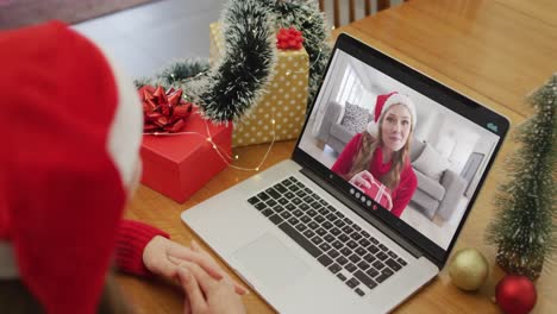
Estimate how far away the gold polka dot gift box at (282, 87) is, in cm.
110.9
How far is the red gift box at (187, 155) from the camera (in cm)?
100.5
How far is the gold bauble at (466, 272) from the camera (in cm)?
86.1
